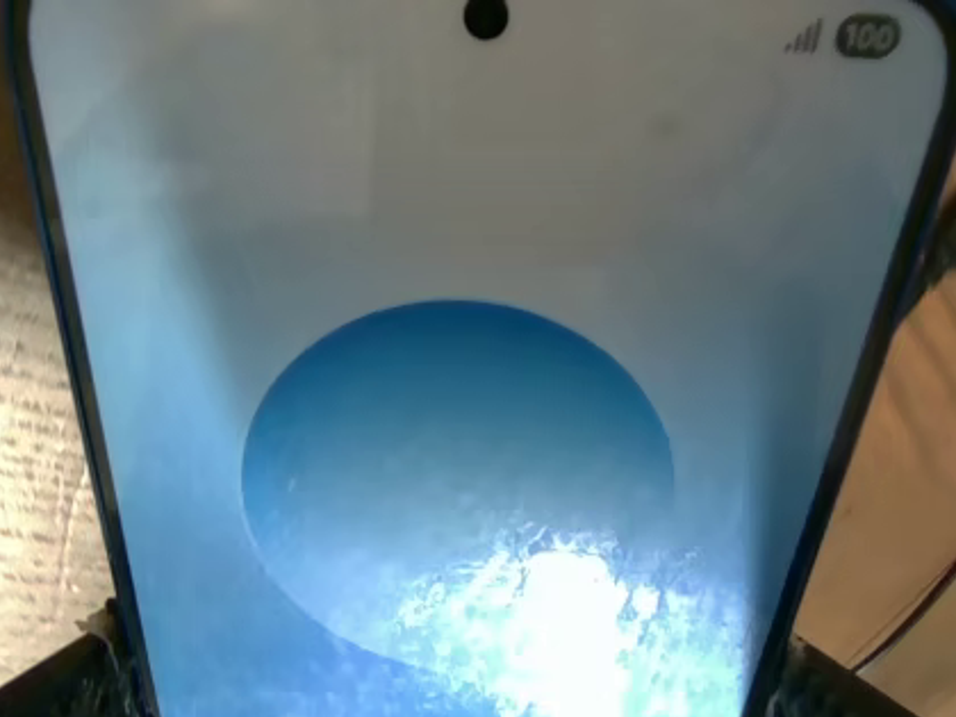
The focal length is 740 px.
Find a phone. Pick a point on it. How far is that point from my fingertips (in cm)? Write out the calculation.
Where the fingertips would meet: at (449, 672), depth ≈ 9.5 cm
Phone: at (483, 246), depth ≈ 6.3 cm
Forward = object depth - fingertip depth = 6.3 - 9.5 = -3.2 cm
Right of the fingertips ≈ 0.3 cm
Down from the fingertips ≈ -4.8 cm
Total distance = sqrt(forward^2 + right^2 + down^2) = sqrt((-3.2)^2 + 0.3^2 + (-4.8)^2) = 5.8 cm
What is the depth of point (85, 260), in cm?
6.6
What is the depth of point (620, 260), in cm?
6.3
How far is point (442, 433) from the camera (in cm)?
7.1
